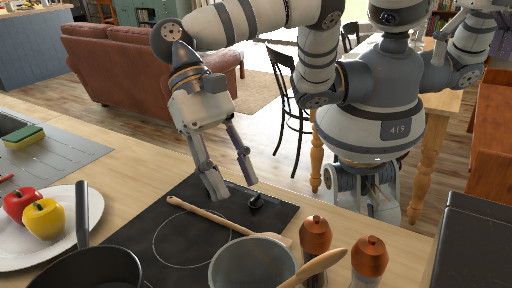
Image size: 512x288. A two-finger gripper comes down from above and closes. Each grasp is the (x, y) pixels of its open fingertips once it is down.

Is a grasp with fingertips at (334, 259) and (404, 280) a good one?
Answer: No

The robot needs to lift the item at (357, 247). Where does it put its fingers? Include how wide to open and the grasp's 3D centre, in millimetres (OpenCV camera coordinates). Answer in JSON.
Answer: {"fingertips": [[342, 263], [398, 252]], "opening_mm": 83, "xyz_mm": [156, 155, 449]}

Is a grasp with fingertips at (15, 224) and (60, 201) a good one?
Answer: Yes

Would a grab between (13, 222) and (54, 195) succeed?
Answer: No

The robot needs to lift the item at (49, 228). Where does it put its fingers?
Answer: [[20, 230], [60, 199]]

